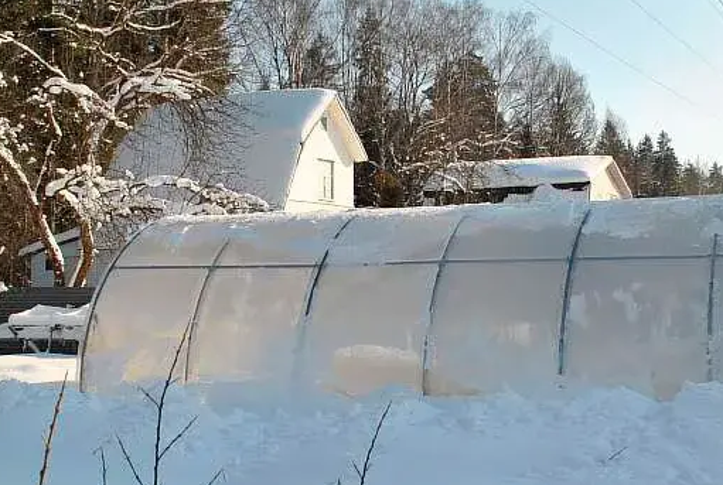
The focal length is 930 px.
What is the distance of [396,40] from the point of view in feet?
138

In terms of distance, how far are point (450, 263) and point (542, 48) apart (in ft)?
141

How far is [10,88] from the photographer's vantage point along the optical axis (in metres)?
22.0

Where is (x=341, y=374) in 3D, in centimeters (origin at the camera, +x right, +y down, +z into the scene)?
(-17, 121, 863)

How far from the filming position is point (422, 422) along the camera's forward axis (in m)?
6.55

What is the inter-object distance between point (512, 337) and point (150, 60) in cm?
1741

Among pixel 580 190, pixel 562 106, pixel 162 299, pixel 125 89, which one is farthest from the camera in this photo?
pixel 562 106

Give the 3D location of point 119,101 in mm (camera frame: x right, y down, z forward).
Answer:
(-5048, -2992, 20231)

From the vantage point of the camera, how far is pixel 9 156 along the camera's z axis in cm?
1826

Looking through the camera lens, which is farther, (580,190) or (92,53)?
(580,190)

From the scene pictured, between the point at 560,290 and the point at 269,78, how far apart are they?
34571 millimetres

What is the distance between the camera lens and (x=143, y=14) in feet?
72.5

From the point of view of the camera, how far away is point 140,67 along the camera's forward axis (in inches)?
858

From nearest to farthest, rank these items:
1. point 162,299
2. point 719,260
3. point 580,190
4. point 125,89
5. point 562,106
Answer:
point 719,260 → point 162,299 → point 125,89 → point 580,190 → point 562,106

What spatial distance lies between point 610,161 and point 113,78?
27.1 m

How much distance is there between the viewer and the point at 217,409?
7.99 m

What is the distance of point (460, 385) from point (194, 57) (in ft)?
48.2

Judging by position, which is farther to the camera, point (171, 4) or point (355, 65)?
point (355, 65)

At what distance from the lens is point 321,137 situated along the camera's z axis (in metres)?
28.2

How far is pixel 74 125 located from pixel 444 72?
2162 centimetres

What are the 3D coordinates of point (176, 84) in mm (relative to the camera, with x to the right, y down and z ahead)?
(-3719, -3226, 19354)

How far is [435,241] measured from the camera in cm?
909

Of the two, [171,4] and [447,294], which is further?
[171,4]
